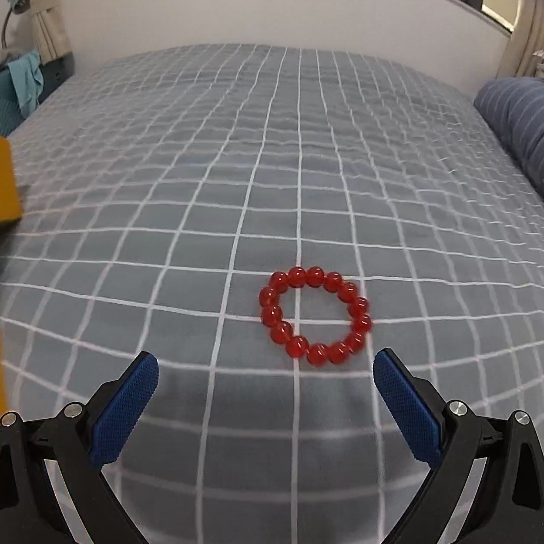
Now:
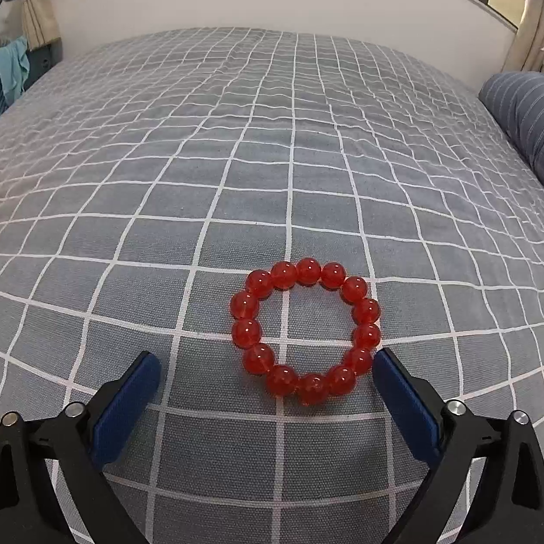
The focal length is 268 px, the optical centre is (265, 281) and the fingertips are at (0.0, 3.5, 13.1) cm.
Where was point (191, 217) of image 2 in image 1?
[225, 232]
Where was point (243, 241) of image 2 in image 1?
[265, 251]
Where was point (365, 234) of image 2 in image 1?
[357, 244]
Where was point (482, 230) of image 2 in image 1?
[462, 235]
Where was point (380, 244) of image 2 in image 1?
[369, 251]
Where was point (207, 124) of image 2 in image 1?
[227, 149]
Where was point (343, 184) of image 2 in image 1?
[341, 203]
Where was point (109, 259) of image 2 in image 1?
[161, 264]
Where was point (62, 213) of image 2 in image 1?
[111, 227]
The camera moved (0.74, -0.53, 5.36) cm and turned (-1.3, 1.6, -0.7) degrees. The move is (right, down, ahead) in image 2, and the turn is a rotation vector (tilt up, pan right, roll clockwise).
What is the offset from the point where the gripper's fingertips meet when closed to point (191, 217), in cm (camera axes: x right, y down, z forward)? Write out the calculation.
Match in image 1: (225, 232)
Lens distortion: too large to triangulate
Depth: about 15.9 cm
Right of the camera: about -4.6 cm
Down from the camera: about -4.0 cm
From the fingertips = (right, down, depth) - fingertips = (-4.6, -4.0, 15.9) - (0.0, 3.5, 13.1) = (-4.6, -7.5, 2.8) cm
Between the fingers? no
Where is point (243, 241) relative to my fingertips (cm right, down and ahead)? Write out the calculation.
Match in image 1: (265, 251)
Lens distortion: small
Corrected for the turn = (265, 251) rotated by (1.3, -1.6, 0.7) degrees = (258, 245)
Parallax in x = 258 - 243 = 15 px
Pixels from centre = 258 - 265 = -7 px
Depth = (focal length * move right - pixels from centre * move ahead) / parallax = (268 * 0.74 - (-7) * 5.36) / 15 = (198.32 - (-37.52)) / 15 = 235.84 / 15 = 15.7 cm
Right of the camera = (x - centre x) * depth / focal length = (243 - 265) * 15.7 / 268 = -1.3 cm
Down from the camera = (y - centre y) * depth / focal length = (241 - 281) * 15.7 / 268 = -2.3 cm
From the fingertips = (right, down, depth) - fingertips = (-1.3, -2.3, 15.7) - (0.0, 3.5, 13.1) = (-1.3, -5.8, 2.6) cm
Between the fingers? no
